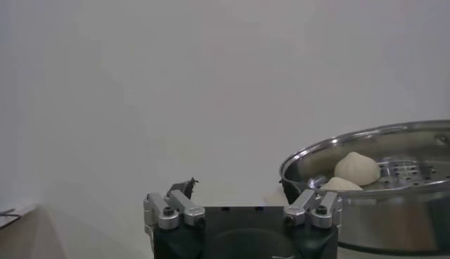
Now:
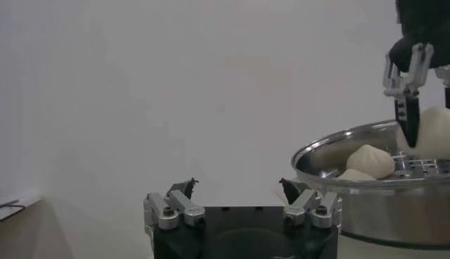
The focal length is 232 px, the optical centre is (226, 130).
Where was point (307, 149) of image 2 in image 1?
[295, 157]
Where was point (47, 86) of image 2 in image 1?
[42, 96]
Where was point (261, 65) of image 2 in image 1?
[252, 74]
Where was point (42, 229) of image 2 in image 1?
[38, 237]
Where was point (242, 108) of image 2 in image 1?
[234, 115]
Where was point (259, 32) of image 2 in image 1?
[249, 42]
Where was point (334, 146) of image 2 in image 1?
[321, 153]
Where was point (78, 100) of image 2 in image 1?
[73, 110]
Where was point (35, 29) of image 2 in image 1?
[31, 41]
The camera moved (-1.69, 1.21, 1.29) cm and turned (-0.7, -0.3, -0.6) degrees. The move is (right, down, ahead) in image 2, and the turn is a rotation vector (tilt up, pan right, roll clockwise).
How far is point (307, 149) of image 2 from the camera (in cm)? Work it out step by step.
Same point in image 1: (295, 157)
Lens distortion: small
Without the rotation = (295, 157) rotated by (0.7, 0.3, 0.6) degrees = (296, 155)
Disparity in x = 296 − 307 = -11 px
Pixels from centre = 296 − 226 = 70 px
Depth = (focal length × move right − pixels from centre × move ahead) ÷ disparity = (232 × (-1.69) − 70 × 1.29) ÷ (-11) = (-392.08 − 90.3) ÷ (-11) = -482.38 ÷ (-11) = 43.9 cm
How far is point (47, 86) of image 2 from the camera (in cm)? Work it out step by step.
Same point in image 1: (42, 96)
Lens distortion: small
Without the rotation = (42, 96) rotated by (0.7, 0.3, 0.6) degrees = (44, 91)
Disparity in y = 91 − 86 = 5 px, too small to triangulate
Depth ≈ 57.9 cm
